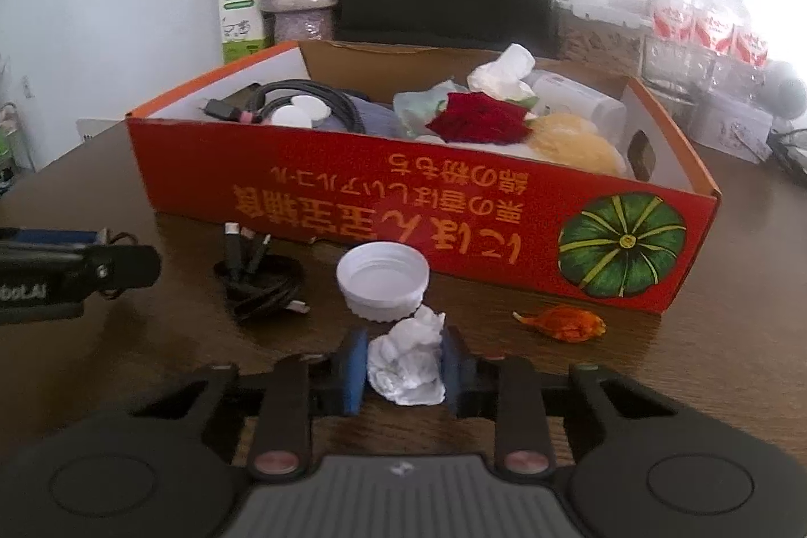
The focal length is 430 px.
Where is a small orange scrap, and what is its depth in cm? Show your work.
Position in the image: (566, 323)
Endpoints: (554, 338), (564, 304)
Span in pixels = sqrt((564 - 554)**2 + (338 - 304)**2) = 35 px
Physical span ~ 1.5 cm
Distance from the camera = focal length * physical span / span in pixels = 430 * 1.5 / 35 = 18.4 cm
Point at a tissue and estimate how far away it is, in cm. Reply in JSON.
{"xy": [403, 359], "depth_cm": 13.6}
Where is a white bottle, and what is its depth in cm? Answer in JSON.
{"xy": [674, 13], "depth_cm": 38.8}
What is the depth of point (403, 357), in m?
0.14
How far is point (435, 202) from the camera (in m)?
0.19
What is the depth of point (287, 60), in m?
0.38
